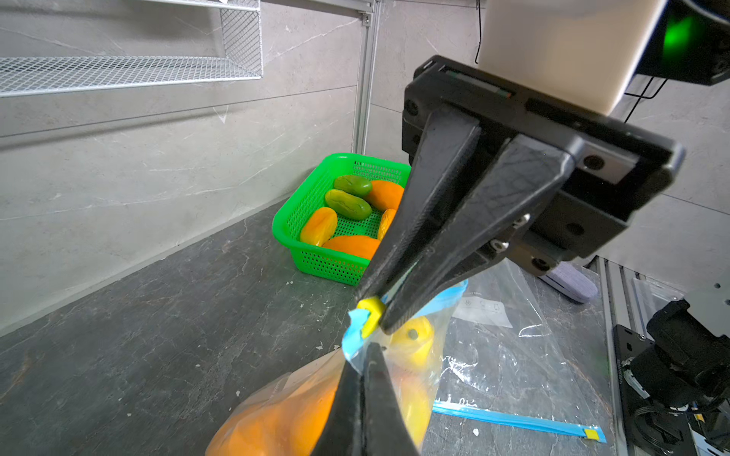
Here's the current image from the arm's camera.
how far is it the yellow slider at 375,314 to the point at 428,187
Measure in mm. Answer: 47 millimeters
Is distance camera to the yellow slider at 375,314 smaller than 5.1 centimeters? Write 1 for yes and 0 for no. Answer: 0
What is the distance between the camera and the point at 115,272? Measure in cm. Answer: 45.2 centimeters
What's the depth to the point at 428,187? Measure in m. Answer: 0.092 meters
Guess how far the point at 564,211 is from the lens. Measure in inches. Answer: 4.0 inches
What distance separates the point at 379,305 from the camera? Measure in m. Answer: 0.095 meters
